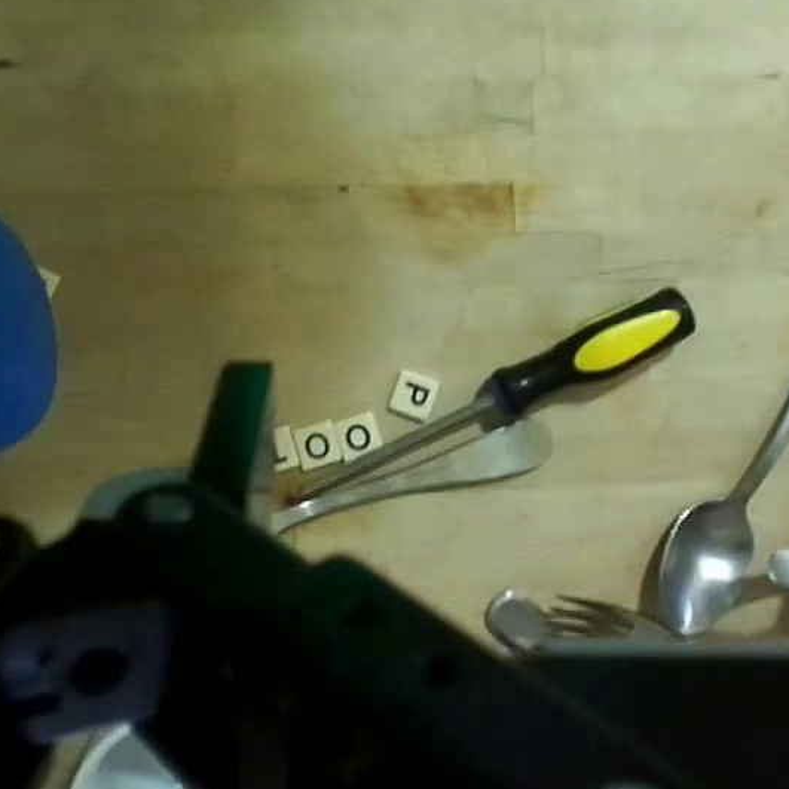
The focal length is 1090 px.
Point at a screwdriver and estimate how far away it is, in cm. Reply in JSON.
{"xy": [636, 330], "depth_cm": 47.7}
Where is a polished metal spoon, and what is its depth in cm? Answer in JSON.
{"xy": [709, 535], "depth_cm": 49.3}
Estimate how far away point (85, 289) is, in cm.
48.7
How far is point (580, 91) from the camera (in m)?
0.498
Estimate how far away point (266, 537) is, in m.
0.111
